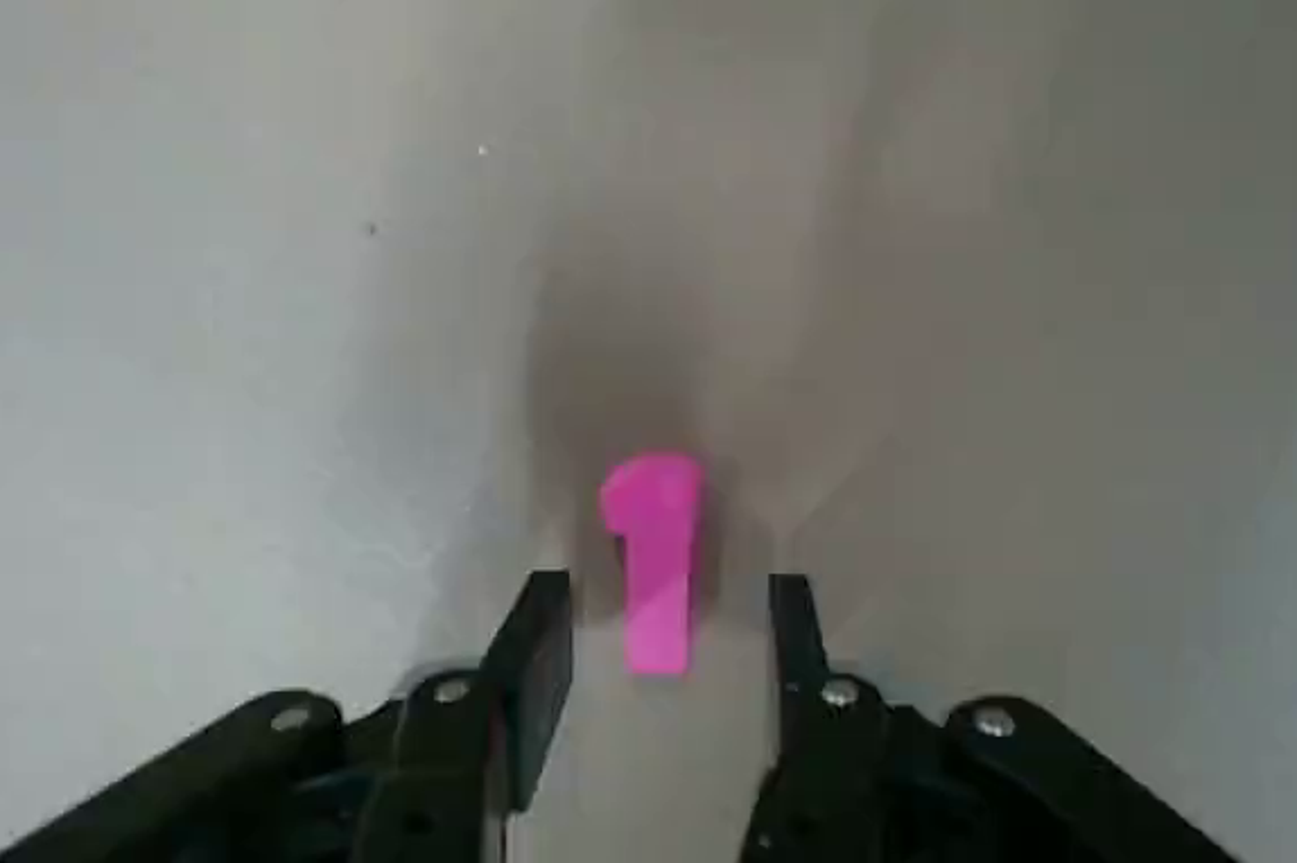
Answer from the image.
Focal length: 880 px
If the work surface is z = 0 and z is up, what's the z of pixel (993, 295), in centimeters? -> Its height is 0.0 centimeters.
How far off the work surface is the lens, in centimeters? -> It's 15.0 centimeters up.
